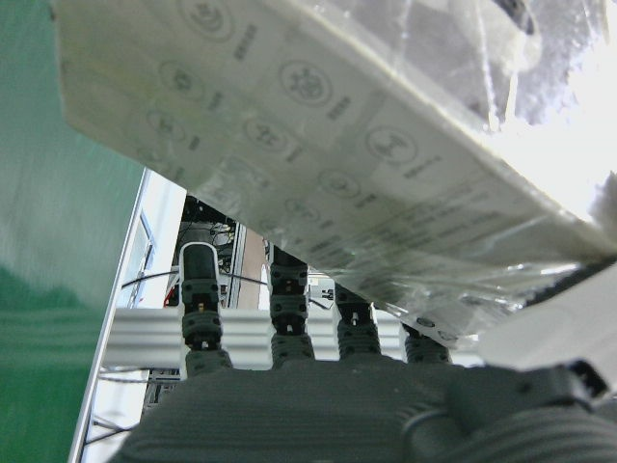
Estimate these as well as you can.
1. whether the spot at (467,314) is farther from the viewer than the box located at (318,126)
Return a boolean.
true
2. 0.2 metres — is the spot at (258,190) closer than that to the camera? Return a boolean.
true
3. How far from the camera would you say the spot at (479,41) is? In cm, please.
about 8.9 centimetres
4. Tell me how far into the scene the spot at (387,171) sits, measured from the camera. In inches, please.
about 3.7 inches
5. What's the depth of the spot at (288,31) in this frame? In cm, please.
about 7.3 centimetres
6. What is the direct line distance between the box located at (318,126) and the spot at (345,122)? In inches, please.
about 0.2 inches
